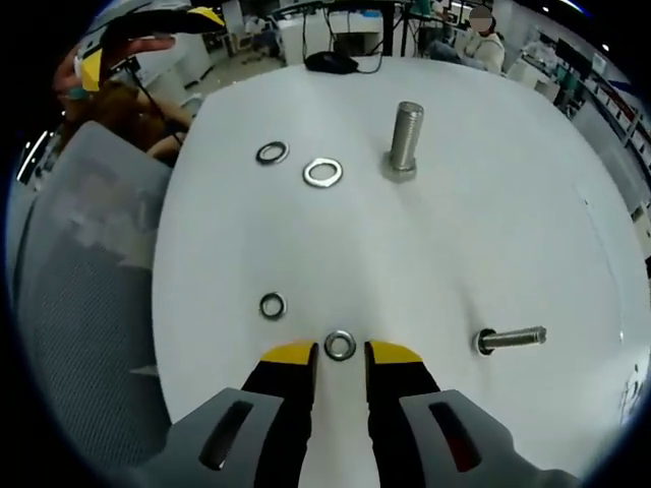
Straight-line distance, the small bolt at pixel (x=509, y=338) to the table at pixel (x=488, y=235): 0.09 m.
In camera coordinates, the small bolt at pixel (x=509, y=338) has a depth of 0.08 m.
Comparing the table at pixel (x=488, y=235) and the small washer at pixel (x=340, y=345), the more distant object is the table.
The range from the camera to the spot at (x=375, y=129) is 0.21 m.
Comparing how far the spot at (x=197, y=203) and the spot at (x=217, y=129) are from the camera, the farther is the spot at (x=217, y=129).
